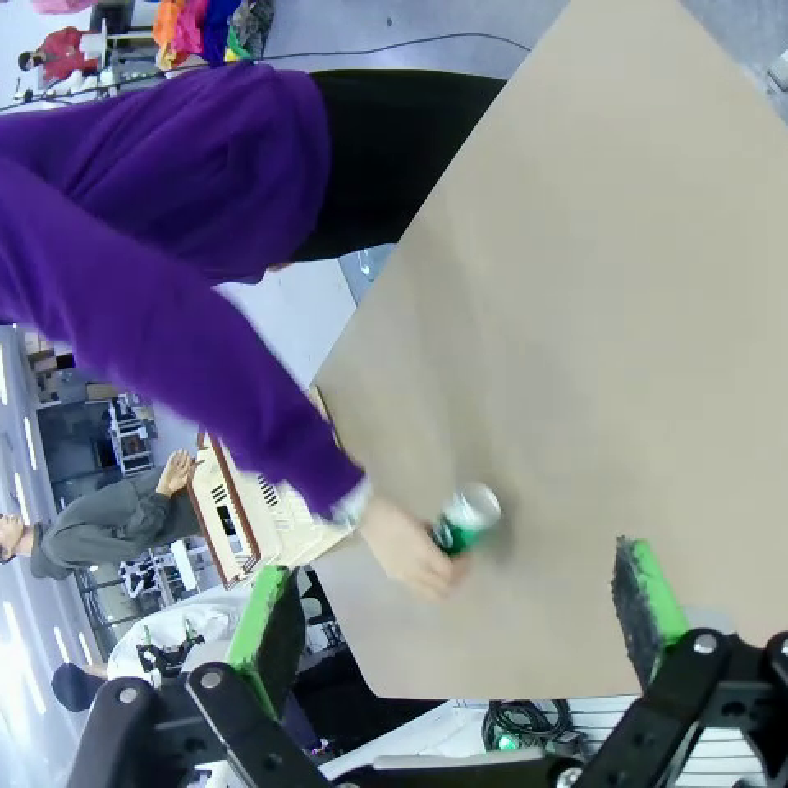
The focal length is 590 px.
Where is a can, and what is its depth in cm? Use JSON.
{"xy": [471, 513], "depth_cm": 65.2}
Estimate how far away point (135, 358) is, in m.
0.48
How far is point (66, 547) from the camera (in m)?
1.60
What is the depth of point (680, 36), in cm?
37.4
